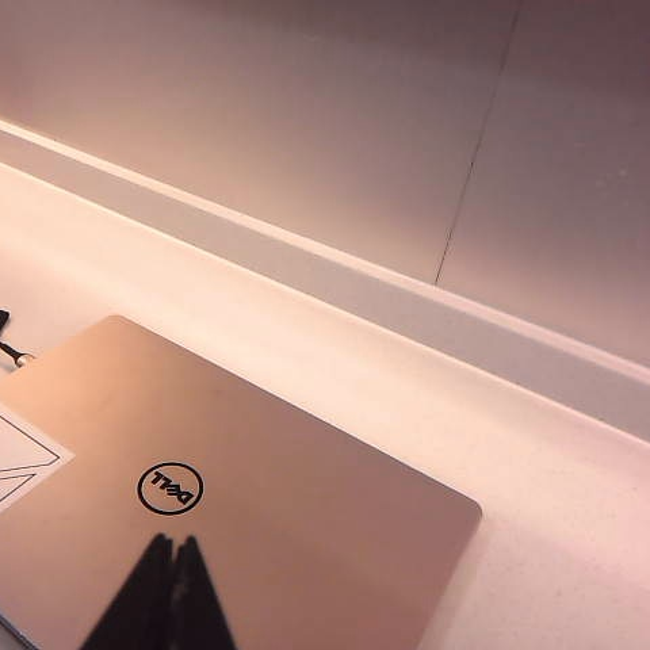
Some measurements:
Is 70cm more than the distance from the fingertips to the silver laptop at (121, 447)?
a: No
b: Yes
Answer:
b
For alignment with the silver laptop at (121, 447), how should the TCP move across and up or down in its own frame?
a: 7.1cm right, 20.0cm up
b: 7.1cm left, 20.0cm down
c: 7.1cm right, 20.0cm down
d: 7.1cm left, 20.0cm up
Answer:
b
